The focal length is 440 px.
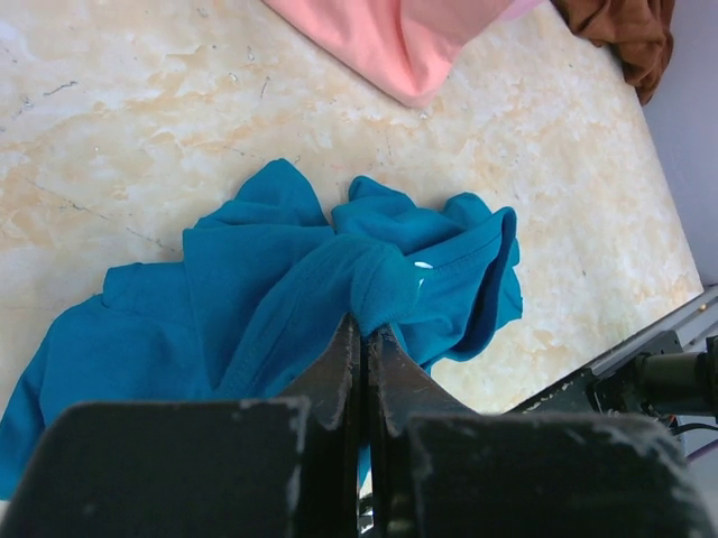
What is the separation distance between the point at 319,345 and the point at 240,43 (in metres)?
0.246

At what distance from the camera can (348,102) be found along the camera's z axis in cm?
34.7

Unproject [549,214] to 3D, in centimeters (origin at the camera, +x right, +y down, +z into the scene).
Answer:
(19.4, -5.8, 46.1)

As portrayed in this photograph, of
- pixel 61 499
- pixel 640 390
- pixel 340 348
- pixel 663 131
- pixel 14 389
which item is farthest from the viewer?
pixel 663 131

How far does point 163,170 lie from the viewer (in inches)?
10.20

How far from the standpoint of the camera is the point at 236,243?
209 mm

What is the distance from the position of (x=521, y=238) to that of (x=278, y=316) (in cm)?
31.3

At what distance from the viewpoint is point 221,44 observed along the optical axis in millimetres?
298

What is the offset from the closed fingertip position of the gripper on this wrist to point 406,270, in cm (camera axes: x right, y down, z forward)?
(1.4, -1.9, 0.7)

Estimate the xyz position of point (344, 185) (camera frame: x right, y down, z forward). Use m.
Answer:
(-0.015, -0.063, 0.327)

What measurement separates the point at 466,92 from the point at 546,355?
0.266 metres

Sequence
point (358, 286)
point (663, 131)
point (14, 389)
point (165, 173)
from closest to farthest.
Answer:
point (358, 286), point (14, 389), point (165, 173), point (663, 131)

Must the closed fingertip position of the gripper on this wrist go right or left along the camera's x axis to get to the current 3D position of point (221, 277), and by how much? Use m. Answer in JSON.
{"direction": "left", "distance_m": 0.068}

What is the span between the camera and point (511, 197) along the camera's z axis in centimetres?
43.2

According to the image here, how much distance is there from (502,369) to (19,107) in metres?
0.374

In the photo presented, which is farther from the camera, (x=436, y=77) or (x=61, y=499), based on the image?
(x=436, y=77)

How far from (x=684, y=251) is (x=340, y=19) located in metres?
0.583

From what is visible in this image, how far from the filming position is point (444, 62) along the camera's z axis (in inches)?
13.85

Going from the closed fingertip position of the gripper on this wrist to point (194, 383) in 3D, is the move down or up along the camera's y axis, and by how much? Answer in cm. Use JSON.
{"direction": "down", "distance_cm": 3.6}

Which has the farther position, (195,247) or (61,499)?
(195,247)

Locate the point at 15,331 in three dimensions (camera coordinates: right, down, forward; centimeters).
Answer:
(-16.7, 2.9, 20.7)

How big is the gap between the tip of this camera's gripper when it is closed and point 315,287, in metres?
0.033

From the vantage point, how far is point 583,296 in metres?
0.463

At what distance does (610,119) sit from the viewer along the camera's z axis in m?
0.585

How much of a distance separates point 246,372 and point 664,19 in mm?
785

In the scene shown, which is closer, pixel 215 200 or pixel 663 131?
pixel 215 200

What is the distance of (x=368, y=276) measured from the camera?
153 mm
